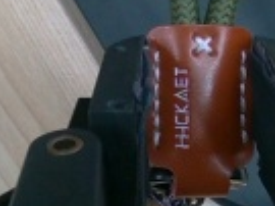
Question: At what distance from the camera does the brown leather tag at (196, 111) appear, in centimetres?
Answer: About 9.3 centimetres.

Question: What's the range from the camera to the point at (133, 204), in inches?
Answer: Somewhere near 3.1 inches.

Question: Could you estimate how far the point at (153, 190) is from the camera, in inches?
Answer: It's about 3.8 inches away.

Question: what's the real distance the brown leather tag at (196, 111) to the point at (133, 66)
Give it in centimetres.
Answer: 1.7 centimetres or so.

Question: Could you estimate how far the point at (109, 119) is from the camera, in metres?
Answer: Estimated at 0.074 metres.

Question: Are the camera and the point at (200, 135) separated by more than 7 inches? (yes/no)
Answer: no

